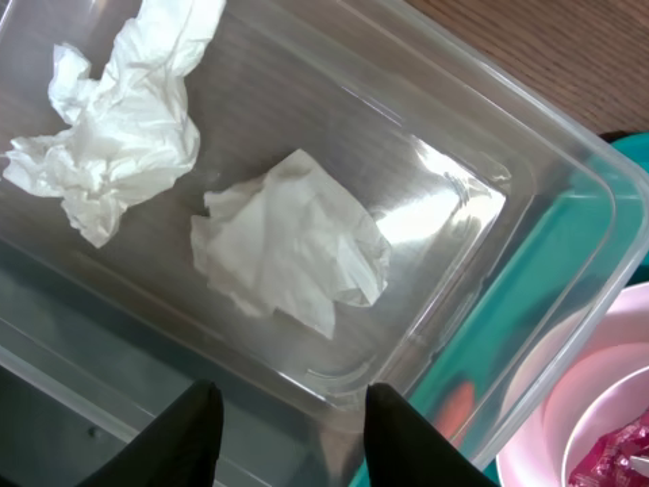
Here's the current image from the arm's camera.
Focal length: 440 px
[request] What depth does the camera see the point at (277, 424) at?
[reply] The depth is 26.9 centimetres.
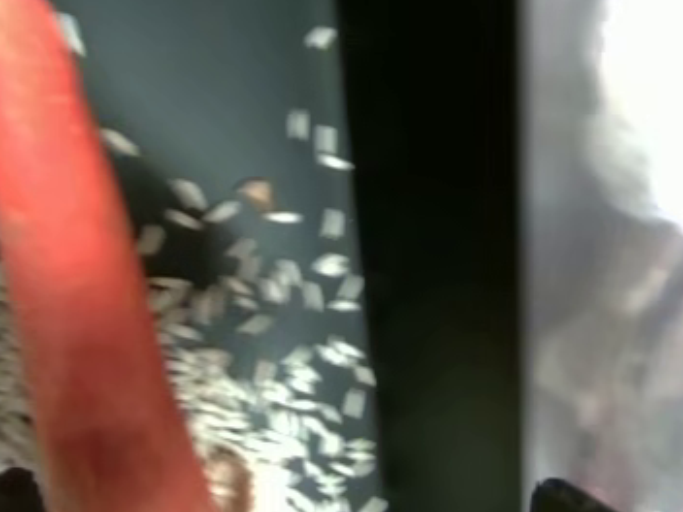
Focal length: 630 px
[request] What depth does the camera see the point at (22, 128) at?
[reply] The depth is 9.8 centimetres.
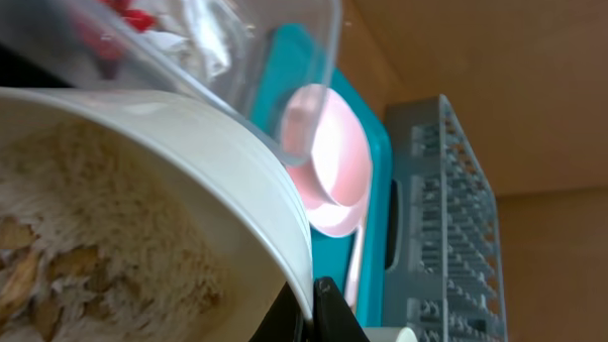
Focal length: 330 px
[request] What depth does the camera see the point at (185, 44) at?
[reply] The depth is 21.8 centimetres.
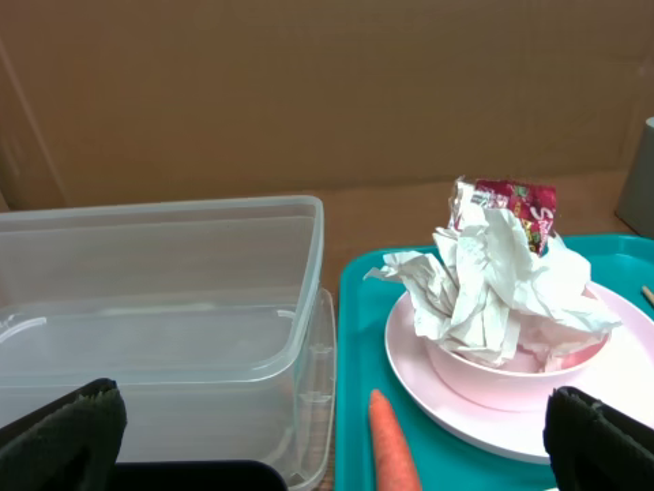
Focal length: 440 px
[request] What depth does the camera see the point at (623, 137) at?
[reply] The depth is 55.9 centimetres.
